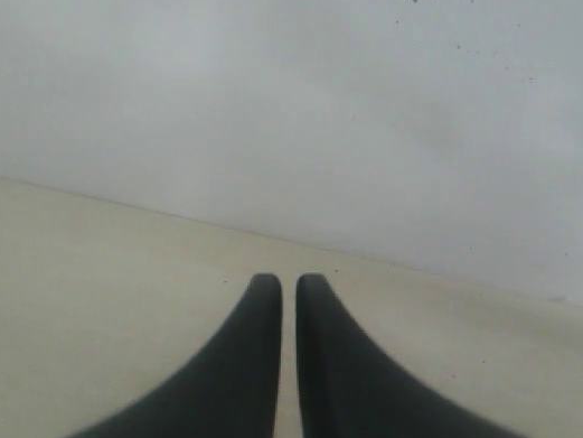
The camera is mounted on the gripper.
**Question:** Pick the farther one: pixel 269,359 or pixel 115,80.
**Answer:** Pixel 115,80, by depth.

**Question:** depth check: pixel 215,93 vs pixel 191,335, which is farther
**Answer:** pixel 215,93

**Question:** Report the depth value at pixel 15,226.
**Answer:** Estimated at 23.7 in.

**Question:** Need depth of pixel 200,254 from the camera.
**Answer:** 25.1 in or so.

